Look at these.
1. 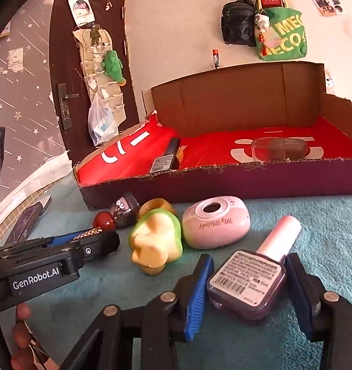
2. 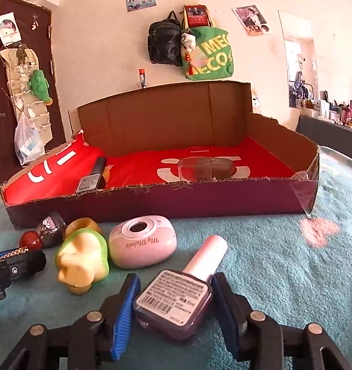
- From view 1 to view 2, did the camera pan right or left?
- right
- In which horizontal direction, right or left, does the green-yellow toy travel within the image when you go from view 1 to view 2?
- left
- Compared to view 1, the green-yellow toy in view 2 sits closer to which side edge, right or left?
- left
